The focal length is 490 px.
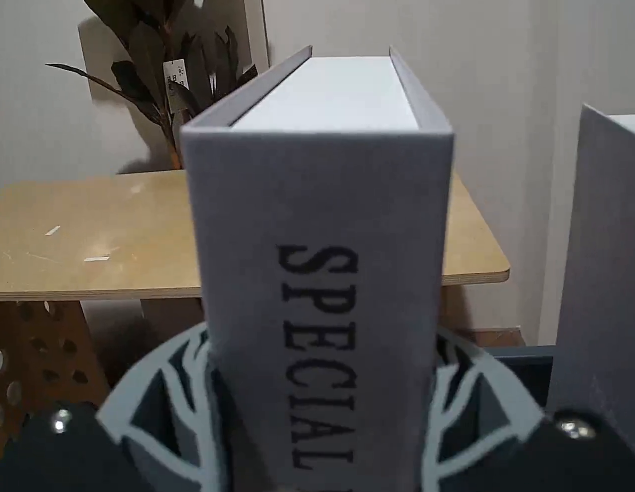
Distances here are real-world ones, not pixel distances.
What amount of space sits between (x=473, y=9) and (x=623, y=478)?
1.46 meters

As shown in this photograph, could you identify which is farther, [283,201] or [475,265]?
[475,265]

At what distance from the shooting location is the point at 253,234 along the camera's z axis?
0.09m

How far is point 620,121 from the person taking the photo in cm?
17.0

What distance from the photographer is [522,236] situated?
157.1cm

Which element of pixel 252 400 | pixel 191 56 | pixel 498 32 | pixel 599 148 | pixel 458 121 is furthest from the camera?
pixel 458 121

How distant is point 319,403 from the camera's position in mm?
109

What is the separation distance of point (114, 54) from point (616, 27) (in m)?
1.34

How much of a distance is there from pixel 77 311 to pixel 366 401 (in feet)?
3.87

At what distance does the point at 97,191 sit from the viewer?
1.18 m

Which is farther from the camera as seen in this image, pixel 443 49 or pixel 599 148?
pixel 443 49

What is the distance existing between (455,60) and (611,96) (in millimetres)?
441

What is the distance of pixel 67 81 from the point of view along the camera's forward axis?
59.35 inches

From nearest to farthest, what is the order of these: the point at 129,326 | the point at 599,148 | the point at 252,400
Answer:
the point at 252,400 < the point at 599,148 < the point at 129,326

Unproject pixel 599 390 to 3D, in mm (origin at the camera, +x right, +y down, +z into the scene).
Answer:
(122, 65, 202)

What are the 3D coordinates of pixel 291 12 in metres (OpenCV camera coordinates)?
(-0.080, -0.684, 1.353)

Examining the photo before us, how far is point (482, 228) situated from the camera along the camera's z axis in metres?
0.79

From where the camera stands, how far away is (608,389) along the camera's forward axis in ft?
0.63

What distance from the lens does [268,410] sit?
111mm

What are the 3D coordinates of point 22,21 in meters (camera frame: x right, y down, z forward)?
(-0.973, -0.719, 1.435)

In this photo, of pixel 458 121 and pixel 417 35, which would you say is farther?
pixel 458 121

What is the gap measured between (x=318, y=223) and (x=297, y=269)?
11 mm

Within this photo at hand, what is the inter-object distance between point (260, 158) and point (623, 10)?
1.39m
